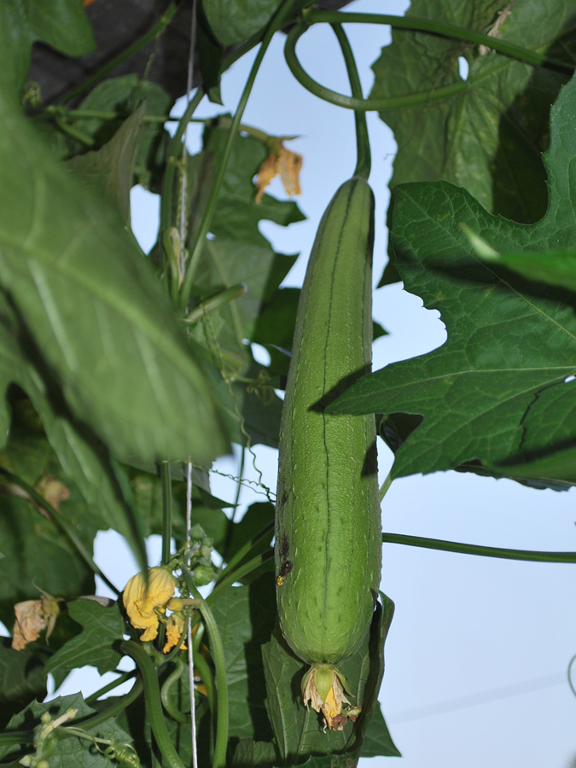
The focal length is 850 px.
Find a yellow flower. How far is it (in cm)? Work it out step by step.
Location: (148, 600)
Edges: (140, 638), (157, 568)
Apparent span = √((157 - 140)² + (638 - 568)²) = 72 px
Physical span ≈ 4.7 cm
Depth = focal length · physical span / apparent span = 850 · 4.7 / 72 = 55.5 cm
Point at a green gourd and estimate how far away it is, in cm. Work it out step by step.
Location: (330, 449)
Edges: (322, 696), (343, 184)
Apparent span = √((343 - 322)² + (696 - 184)²) = 512 px
Physical span ≈ 30.9 cm
Depth = focal length · physical span / apparent span = 850 · 30.9 / 512 = 51.3 cm
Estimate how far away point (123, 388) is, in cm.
32.6
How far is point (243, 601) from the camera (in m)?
0.673
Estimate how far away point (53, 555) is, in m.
0.796
